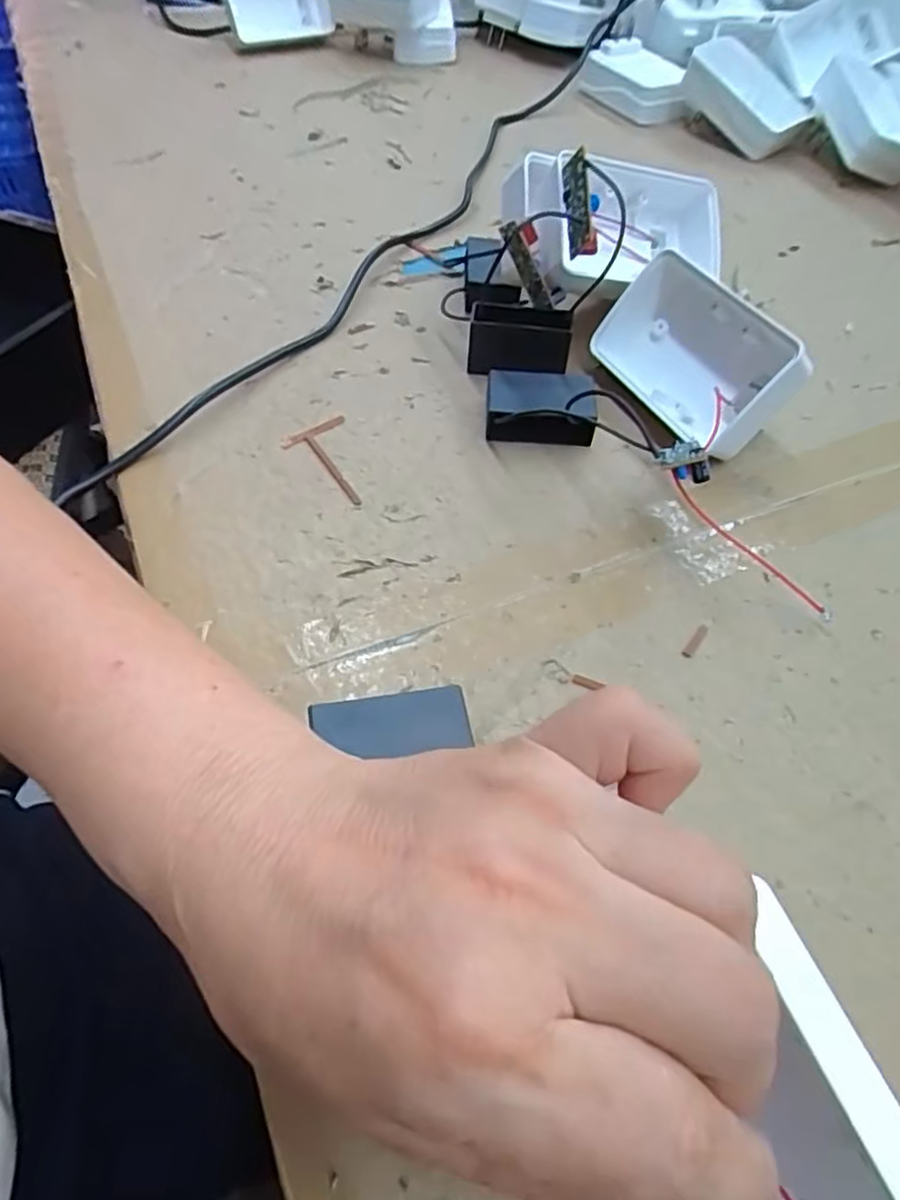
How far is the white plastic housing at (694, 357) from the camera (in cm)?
31.1
